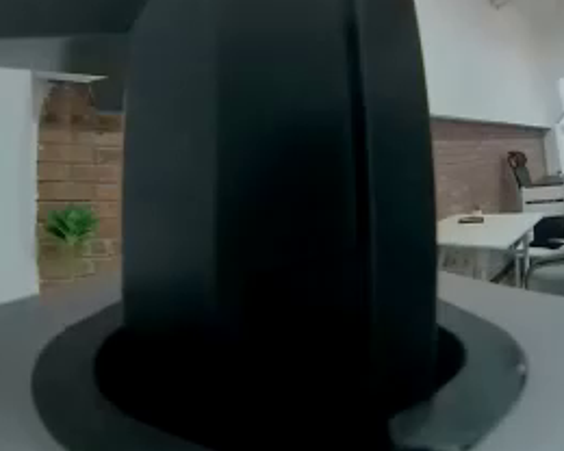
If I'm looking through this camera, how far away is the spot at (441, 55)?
1.9 m

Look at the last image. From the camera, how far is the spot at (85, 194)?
0.9 m

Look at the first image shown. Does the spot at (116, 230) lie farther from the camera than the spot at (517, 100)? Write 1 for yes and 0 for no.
0

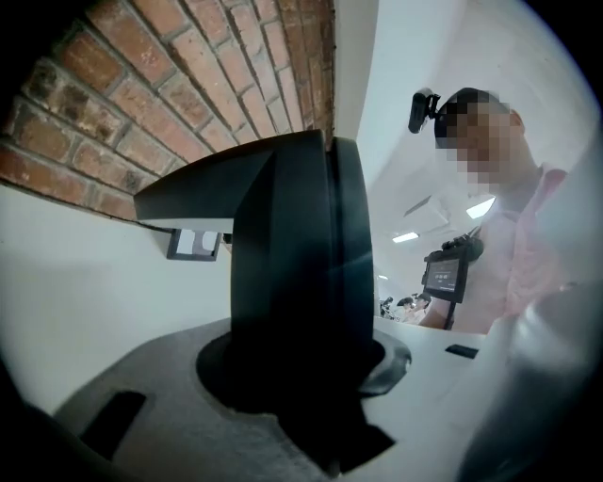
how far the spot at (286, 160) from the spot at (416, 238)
4.1 m

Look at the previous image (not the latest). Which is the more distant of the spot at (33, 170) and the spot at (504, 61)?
The spot at (504, 61)

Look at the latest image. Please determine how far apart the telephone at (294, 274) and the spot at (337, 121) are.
0.7 m

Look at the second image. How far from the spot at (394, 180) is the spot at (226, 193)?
3.4 m

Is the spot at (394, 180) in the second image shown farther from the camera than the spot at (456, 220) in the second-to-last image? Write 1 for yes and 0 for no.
1

